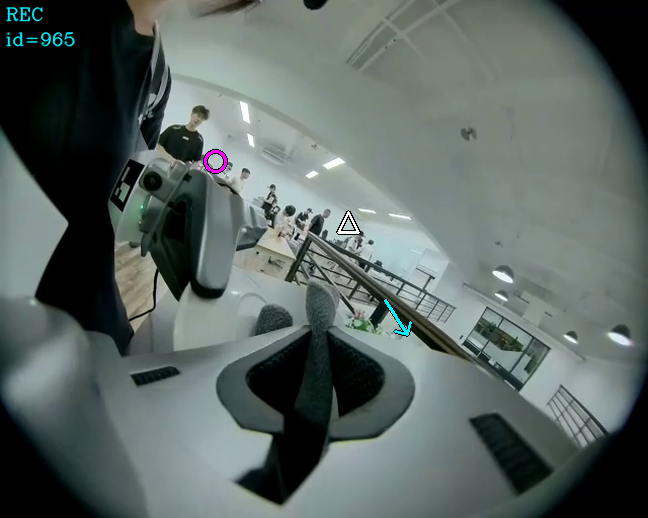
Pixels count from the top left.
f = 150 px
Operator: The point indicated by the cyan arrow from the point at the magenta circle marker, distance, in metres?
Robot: 9.64
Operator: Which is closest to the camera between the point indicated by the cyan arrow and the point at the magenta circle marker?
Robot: point indicated by the cyan arrow
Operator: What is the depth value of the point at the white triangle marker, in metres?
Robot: 6.39
